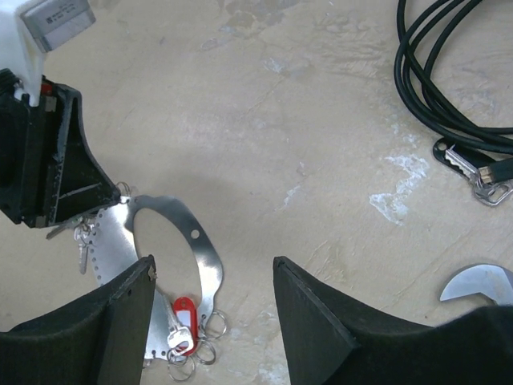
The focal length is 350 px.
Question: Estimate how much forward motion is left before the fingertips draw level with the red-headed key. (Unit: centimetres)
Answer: 6 cm

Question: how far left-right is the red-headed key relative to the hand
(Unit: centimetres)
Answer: left by 3 cm

